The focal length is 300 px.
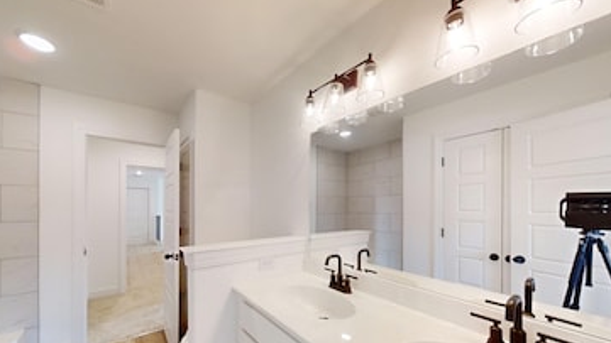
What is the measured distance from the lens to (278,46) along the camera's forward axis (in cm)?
196

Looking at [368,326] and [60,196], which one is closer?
[368,326]

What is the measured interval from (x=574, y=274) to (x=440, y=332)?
0.42m

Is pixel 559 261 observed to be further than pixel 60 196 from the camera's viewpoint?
No

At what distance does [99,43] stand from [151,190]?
5539 millimetres

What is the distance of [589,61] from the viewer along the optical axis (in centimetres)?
96

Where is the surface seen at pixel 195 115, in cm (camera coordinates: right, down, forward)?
(-93, -43, 247)

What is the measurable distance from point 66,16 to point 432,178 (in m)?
2.02

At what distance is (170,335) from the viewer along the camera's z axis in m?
2.33

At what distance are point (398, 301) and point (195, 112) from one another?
206cm

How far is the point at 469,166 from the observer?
3.93 ft

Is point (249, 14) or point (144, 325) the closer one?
point (249, 14)

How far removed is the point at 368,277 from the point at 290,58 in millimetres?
1485

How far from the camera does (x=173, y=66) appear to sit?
214cm

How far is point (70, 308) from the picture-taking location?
230 centimetres

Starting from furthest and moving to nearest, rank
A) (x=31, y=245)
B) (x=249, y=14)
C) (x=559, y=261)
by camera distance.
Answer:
(x=31, y=245), (x=249, y=14), (x=559, y=261)

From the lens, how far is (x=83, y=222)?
8.18 feet

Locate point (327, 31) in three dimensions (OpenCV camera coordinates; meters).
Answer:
(0.10, -0.77, 1.83)

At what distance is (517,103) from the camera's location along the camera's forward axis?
1105 mm

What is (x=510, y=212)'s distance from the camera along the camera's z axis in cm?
107

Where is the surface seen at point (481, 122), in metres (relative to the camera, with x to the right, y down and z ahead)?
(0.64, -0.16, 1.19)

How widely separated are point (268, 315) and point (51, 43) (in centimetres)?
209

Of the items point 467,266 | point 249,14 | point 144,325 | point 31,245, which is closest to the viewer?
point 467,266
